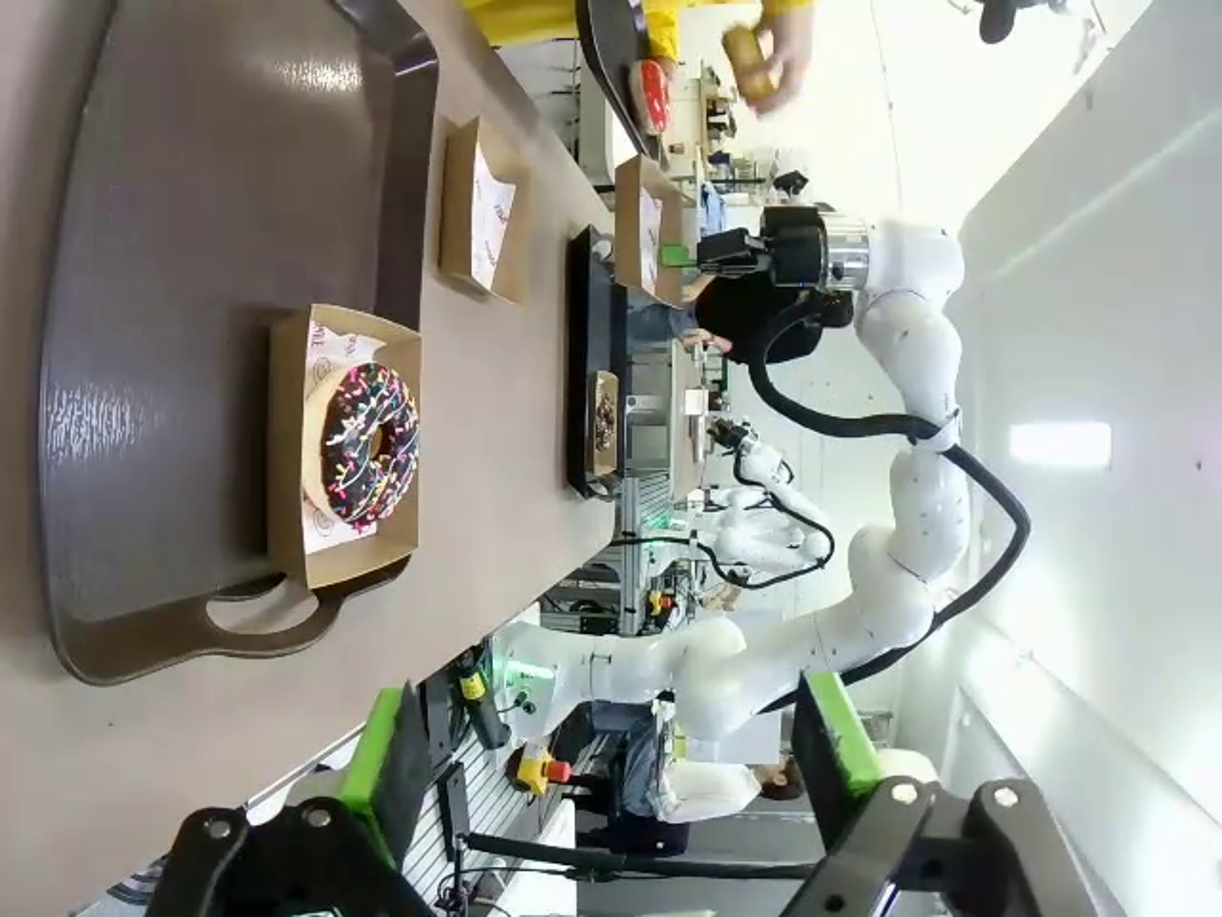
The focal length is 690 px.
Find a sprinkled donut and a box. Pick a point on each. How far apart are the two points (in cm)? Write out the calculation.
Sprinkled donut: at (367, 419), depth ≈ 36.6 cm
Box: at (333, 564), depth ≈ 36.6 cm
Offset in the image plane ≈ 8.4 cm
Depth offset = 36.6 - 36.6 = 0.0 cm
Straight-line distance = √(offset in the image plane² + depth offset²) = √(8.4² + 0.0²) = 8.4 cm
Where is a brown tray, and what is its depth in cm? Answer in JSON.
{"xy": [249, 176], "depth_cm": 30.1}
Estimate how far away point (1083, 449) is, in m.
2.581
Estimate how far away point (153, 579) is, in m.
0.257
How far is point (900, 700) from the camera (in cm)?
484.6
